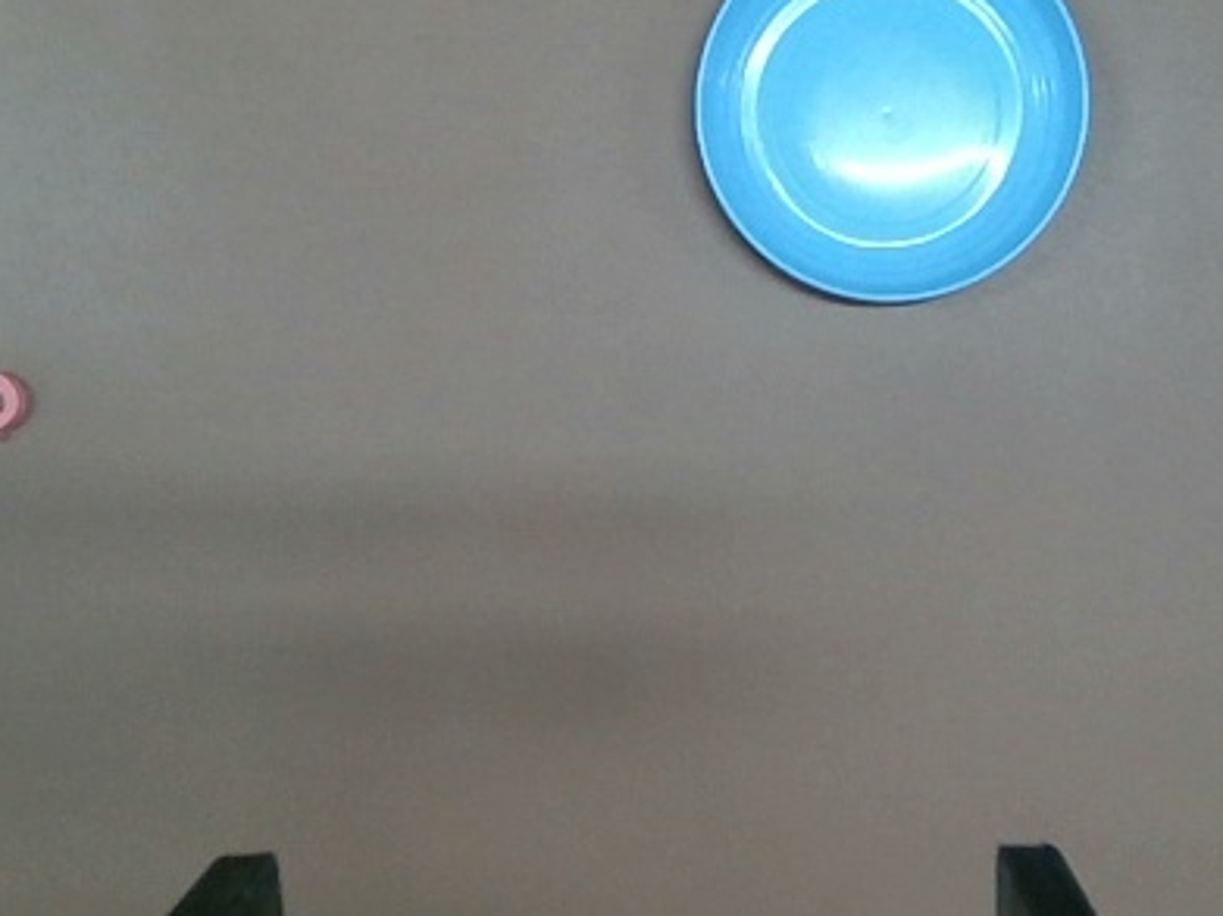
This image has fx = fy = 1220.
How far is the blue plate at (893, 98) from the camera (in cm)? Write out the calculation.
Real span ≈ 19.7 cm
Opposite edges: (695, 104), (1086, 104)
Span in the image = 1086 - 695 = 391 px
Distance from the camera = focal length · real span / span in the image = 1220 · 19.7 / 391 = 61.5 cm
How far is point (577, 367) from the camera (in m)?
0.648
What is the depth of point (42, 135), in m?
0.648
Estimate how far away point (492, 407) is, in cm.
65.1
